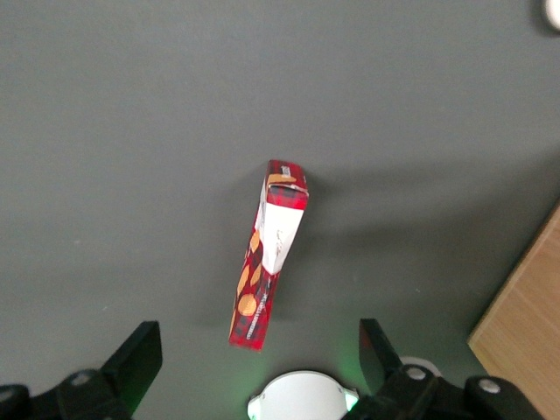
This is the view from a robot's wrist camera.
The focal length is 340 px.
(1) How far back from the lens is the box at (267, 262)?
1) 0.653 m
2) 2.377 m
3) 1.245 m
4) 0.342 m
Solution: 4) 0.342 m
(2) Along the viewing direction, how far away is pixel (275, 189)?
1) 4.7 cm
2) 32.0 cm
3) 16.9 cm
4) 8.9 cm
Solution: 2) 32.0 cm
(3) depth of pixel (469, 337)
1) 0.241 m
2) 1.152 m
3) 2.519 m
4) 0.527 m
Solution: 4) 0.527 m
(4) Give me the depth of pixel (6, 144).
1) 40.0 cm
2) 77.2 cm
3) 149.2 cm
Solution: 1) 40.0 cm
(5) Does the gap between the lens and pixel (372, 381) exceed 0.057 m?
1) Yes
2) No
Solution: 1) Yes
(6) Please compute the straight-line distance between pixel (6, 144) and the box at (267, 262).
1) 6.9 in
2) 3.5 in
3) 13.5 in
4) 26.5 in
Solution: 3) 13.5 in
